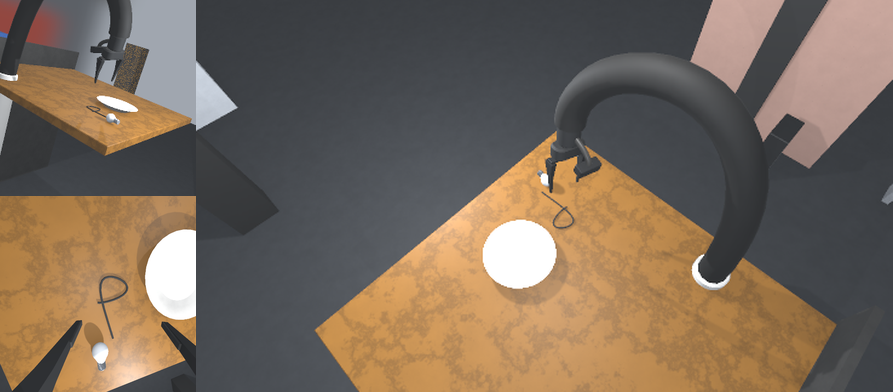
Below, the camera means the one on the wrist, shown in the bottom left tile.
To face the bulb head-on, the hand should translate 0.030 m left and 0.111 m down.
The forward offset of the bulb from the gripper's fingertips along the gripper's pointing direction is 0.059 m.
